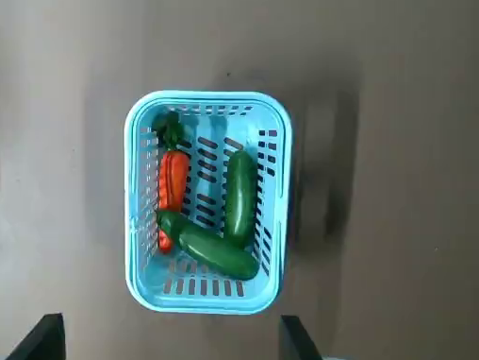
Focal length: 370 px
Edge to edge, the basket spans 200 mm.
